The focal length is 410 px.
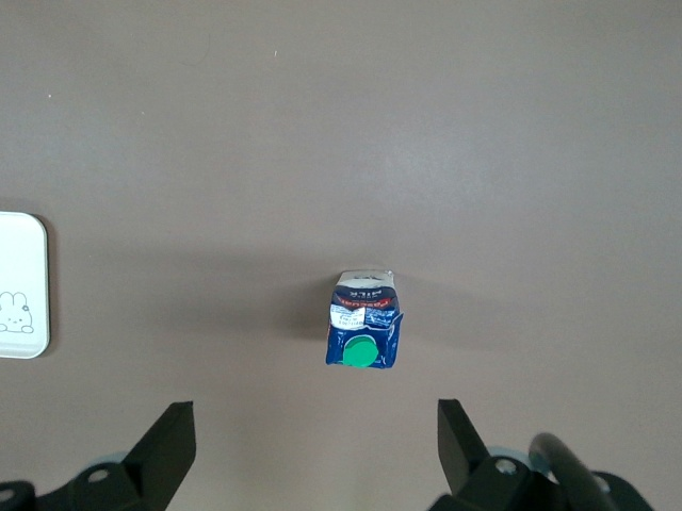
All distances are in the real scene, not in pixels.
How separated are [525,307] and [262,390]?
1.342ft

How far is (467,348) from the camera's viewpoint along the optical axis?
0.605m

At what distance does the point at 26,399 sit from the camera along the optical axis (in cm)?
64.3

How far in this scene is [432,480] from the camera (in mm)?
634

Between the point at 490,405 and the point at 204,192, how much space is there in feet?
1.726

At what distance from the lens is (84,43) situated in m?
0.571

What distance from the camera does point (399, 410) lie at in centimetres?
62.2

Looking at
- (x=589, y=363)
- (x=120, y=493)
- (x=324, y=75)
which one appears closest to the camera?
(x=120, y=493)

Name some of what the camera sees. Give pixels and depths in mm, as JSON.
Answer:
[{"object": "tray", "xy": [19, 289], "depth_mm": 611}]

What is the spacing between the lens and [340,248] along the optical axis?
594 mm

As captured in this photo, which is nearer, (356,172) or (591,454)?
(356,172)

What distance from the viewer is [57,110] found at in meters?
0.584

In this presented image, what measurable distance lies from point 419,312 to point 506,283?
0.431ft

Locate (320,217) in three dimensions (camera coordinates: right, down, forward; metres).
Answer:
(-0.033, -0.056, 0.589)

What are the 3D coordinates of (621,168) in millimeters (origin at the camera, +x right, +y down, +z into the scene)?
(384, -122, 564)

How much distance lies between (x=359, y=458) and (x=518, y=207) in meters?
0.444

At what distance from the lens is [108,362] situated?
24.80 inches

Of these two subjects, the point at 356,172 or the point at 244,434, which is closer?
the point at 356,172
